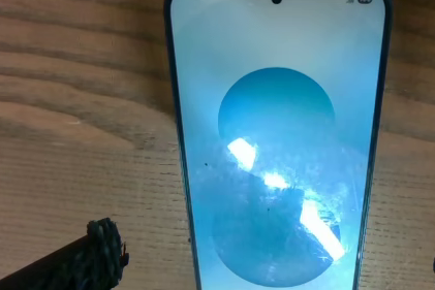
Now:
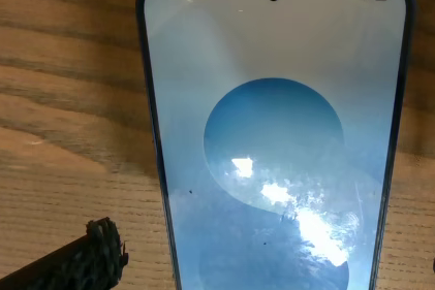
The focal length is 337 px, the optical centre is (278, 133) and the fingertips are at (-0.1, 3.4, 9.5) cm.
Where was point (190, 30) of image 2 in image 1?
[209, 27]
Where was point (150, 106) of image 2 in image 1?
[173, 91]
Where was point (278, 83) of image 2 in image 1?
[282, 71]
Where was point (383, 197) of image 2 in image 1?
[369, 172]
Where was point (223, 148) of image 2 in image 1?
[234, 127]
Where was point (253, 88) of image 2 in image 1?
[260, 76]
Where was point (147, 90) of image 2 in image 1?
[171, 77]
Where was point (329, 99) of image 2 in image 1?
[323, 87]
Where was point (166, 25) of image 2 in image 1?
[189, 23]
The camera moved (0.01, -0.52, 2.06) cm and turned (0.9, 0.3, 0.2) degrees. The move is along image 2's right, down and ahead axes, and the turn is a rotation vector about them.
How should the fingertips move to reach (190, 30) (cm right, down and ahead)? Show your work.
Same point in image 1: (209, 27)
Lens distortion: small
Without the rotation = (209, 27) rotated by (-0.9, -0.3, -0.2) degrees = (207, 33)
Disparity in x = 207 - 190 = 17 px
Pixels from centre = 207 - 278 = -71 px
Depth = (focal length * move right - pixels from centre * move ahead) / disparity = (337 * 0.01 - (-71) * 2.06) / 17 = (3.37 - (-146.26)) / 17 = 149.63 / 17 = 8.8 cm
Right of the camera = (x - centre x) * depth / focal length = (190 - 278) * 8.8 / 337 = -2.3 cm
Down from the camera = (y - centre y) * depth / focal length = (30 - 133) * 8.8 / 337 = -2.7 cm
Offset = (right, down, depth) - fingertips = (-2.3, -2.7, 8.8) - (-0.1, 3.4, 9.5) = (-2.2, -6.1, -0.7) cm
If I closed now, would that point be between the fingertips? no
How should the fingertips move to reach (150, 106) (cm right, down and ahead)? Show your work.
Same point in image 1: (173, 91)
Lens distortion: small
Without the rotation = (173, 91) rotated by (-0.9, -0.3, -0.2) degrees = (171, 97)
Disparity in x = 171 - 150 = 21 px
Pixels from centre = 171 - 278 = -107 px
Depth = (focal length * move right - pixels from centre * move ahead) / disparity = (337 * 0.01 - (-107) * 2.06) / 21 = (3.37 - (-220.42)) / 21 = 223.79 / 21 = 10.7 cm
Right of the camera = (x - centre x) * depth / focal length = (150 - 278) * 10.7 / 337 = -4.1 cm
Down from the camera = (y - centre y) * depth / focal length = (106 - 133) * 10.7 / 337 = -0.9 cm
Offset = (right, down, depth) - fingertips = (-4.1, -0.9, 10.7) - (-0.1, 3.4, 9.5) = (-4.0, -4.3, 1.2) cm
If I closed now, would that point be between the fingertips? no
